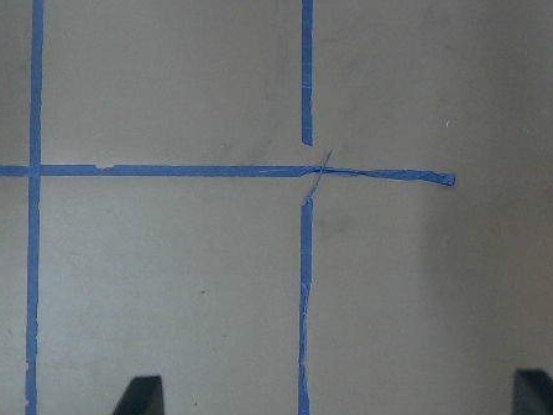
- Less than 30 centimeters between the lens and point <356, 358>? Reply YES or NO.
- NO
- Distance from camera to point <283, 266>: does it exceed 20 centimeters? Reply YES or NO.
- YES
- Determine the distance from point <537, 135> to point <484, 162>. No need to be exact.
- Approximately 6 centimeters
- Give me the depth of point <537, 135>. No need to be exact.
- Approximately 52 centimeters
